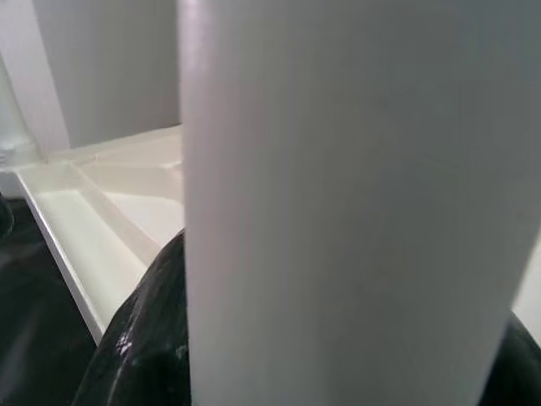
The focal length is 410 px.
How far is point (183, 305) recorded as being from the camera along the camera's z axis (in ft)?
0.203

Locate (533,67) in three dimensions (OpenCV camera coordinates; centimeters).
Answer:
(3.0, -1.5, 4.6)

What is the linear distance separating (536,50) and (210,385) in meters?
0.059

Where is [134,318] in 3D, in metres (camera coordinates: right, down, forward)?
(-0.021, 0.018, 0.063)

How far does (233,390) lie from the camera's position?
0.057 metres

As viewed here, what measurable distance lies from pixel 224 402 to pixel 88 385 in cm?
2.0

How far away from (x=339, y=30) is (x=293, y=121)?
0.011 metres

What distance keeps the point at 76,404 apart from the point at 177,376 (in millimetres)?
15

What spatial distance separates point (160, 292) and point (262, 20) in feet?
0.143

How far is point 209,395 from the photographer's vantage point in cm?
5.8

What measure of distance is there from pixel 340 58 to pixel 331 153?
0.036 feet

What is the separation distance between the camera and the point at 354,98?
0.046 meters

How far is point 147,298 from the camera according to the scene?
0.214ft

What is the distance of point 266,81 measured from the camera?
4.5 centimetres

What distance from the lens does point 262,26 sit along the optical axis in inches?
1.76

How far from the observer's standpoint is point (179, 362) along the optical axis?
5.8cm

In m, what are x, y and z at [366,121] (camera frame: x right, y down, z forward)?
(0.011, -0.009, 0.047)

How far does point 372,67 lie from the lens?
1.75 inches
